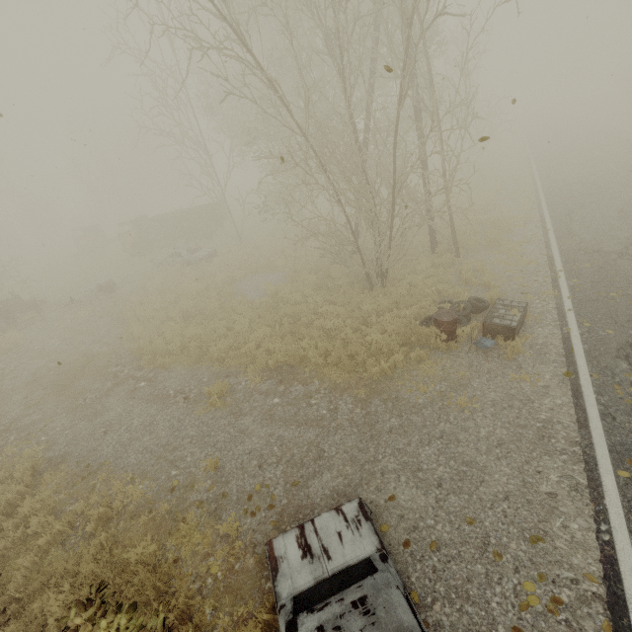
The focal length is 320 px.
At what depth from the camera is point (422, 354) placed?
8.22 metres

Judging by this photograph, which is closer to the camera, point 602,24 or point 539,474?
point 539,474

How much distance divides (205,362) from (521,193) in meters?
19.6

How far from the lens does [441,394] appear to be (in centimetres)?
717

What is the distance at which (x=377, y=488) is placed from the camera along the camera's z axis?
569cm

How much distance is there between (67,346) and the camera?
1406 centimetres

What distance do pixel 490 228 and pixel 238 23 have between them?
1163cm

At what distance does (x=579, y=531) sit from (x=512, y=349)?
3.76 m

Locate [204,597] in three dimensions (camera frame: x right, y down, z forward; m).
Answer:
(-1.75, 4.43, 4.96)

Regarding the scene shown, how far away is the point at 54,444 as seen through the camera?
8.71 metres

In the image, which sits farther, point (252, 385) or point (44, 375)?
point (44, 375)

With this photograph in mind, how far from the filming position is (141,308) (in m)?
15.1

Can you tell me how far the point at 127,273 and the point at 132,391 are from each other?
50.7ft

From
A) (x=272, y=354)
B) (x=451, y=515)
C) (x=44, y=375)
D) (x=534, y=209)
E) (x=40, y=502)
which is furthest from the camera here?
(x=534, y=209)

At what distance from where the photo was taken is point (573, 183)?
17.4 m

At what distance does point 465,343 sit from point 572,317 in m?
2.75

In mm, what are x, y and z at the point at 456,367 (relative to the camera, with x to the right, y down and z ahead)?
(3462, 1275, 7773)

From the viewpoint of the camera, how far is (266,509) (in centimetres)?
597

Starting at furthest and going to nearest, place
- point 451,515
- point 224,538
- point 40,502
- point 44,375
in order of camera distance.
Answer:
point 44,375 → point 40,502 → point 224,538 → point 451,515

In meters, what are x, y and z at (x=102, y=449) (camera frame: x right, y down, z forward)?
(-5.53, 3.46, 8.18)

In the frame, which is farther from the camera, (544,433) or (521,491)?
(544,433)
